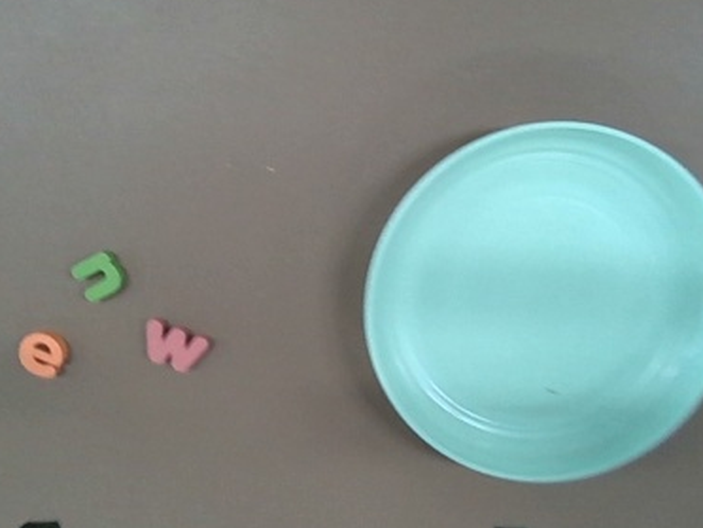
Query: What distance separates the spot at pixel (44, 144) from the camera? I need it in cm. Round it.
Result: 40
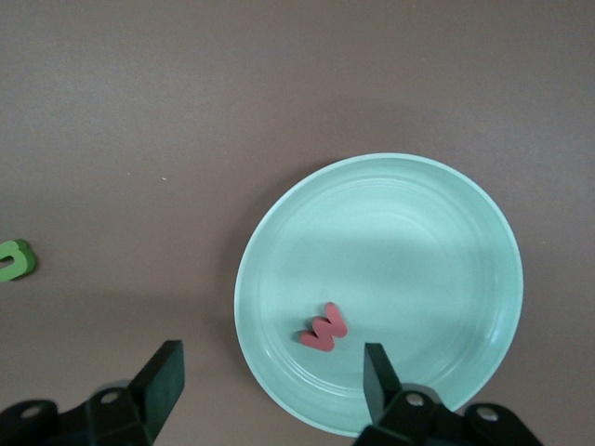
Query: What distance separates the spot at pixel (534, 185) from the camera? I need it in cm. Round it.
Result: 27
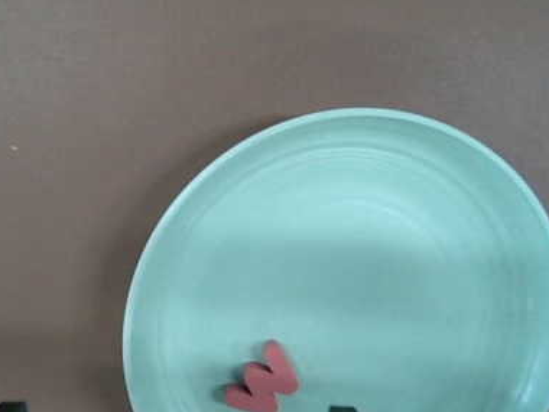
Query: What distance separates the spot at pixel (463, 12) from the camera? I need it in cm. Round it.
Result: 26
